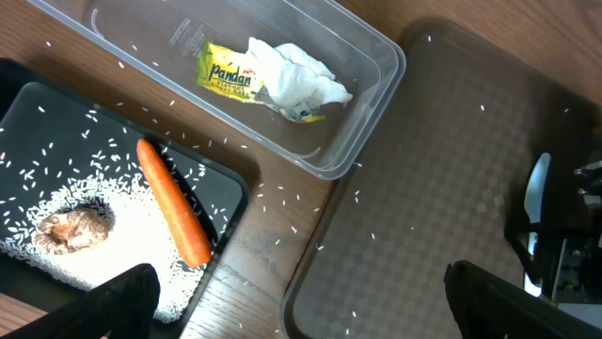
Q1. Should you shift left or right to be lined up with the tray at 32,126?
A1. left

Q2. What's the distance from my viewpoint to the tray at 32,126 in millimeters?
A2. approximately 309 mm

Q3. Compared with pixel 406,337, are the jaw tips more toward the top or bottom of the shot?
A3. top

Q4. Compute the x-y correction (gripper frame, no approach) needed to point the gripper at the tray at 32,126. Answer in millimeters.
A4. left 277 mm / down 24 mm

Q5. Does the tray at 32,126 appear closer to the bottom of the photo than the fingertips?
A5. no

